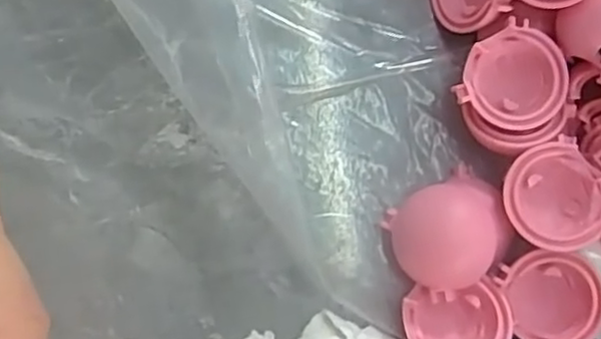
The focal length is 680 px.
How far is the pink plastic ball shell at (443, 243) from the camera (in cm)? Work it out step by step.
Opposite edges: (388, 230), (499, 230)
Actual size: about 3.2 cm
Apparent size = 499 - 388 = 111 px
Distance = focal length * actual size / apparent size = 680 * 3.2 / 111 = 19.6 cm
